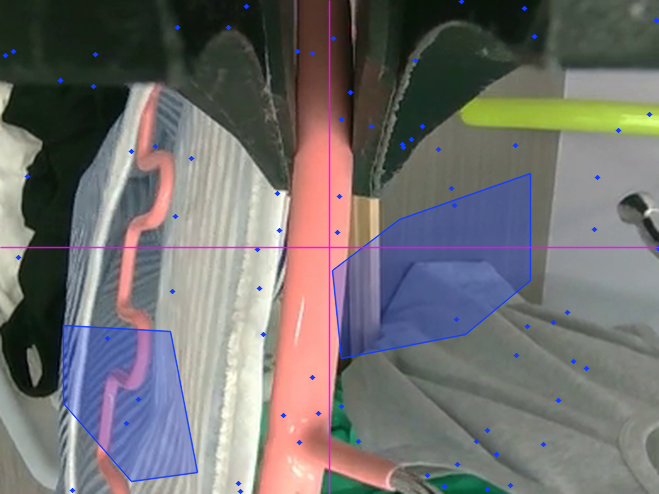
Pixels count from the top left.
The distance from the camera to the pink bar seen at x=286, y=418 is 0.124 m.
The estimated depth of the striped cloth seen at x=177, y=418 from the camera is 0.169 m.
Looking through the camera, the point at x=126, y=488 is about 0.181 m away.
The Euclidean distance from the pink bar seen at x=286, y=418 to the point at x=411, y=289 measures 0.615 m.
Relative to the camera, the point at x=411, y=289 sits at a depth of 0.732 m.
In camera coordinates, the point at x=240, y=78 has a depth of 0.083 m.
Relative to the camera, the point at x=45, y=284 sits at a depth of 0.448 m.
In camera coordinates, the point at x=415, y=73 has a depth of 0.081 m.
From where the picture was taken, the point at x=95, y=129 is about 0.460 m away.
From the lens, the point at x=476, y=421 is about 0.477 m away.
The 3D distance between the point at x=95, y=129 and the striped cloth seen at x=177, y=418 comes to 0.340 m.
